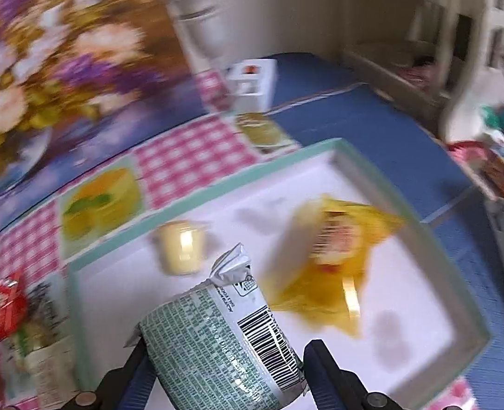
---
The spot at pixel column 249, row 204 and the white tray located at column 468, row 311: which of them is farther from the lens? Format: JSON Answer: {"value": "spot at pixel column 249, row 204"}
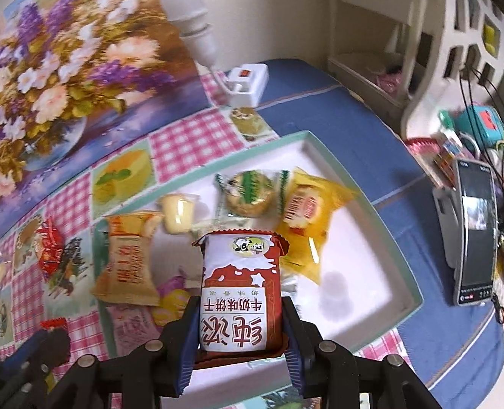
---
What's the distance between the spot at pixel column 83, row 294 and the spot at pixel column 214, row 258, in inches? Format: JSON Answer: {"value_in": 9.4}
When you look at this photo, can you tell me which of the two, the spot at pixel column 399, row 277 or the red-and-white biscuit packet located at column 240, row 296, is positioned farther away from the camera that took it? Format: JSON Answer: {"value": "spot at pixel column 399, row 277"}
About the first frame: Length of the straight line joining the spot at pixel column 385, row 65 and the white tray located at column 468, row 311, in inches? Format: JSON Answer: {"value_in": 20.2}
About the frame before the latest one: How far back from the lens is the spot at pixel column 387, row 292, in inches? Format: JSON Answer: {"value_in": 8.0}
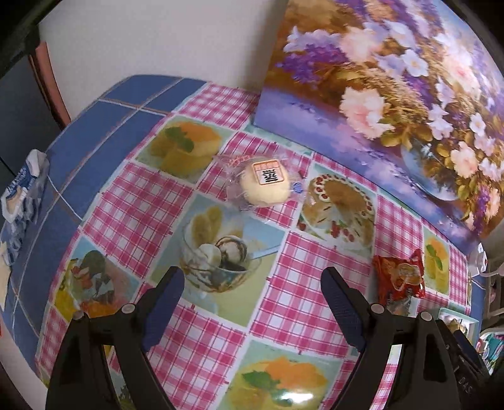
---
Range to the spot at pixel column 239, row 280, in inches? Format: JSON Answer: {"value_in": 7.6}
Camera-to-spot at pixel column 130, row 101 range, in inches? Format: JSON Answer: {"value_in": 12.2}
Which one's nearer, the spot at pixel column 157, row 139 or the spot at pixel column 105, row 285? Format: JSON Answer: {"value": "spot at pixel column 105, row 285"}
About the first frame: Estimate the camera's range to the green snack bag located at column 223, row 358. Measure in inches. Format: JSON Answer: {"value_in": 3.6}
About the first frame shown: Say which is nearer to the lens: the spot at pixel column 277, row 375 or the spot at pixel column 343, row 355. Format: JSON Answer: {"value": "spot at pixel column 277, row 375"}
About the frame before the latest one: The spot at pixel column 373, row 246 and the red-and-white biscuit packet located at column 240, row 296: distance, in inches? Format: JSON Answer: {"value_in": 6.9}
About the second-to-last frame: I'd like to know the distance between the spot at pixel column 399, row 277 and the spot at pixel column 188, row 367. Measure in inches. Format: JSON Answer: {"value_in": 8.2}
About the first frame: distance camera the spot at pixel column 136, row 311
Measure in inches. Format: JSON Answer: {"value_in": 8.4}
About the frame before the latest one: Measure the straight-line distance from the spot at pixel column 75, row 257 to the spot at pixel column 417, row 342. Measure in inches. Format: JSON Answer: {"value_in": 17.2}
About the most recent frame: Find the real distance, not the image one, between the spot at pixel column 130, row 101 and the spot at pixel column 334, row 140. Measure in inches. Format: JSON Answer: {"value_in": 16.7}
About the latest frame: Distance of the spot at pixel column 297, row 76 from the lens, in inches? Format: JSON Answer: {"value_in": 8.4}
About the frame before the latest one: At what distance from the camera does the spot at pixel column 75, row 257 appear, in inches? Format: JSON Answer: {"value_in": 9.9}
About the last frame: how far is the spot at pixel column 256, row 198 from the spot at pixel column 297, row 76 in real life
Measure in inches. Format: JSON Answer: {"value_in": 7.3}
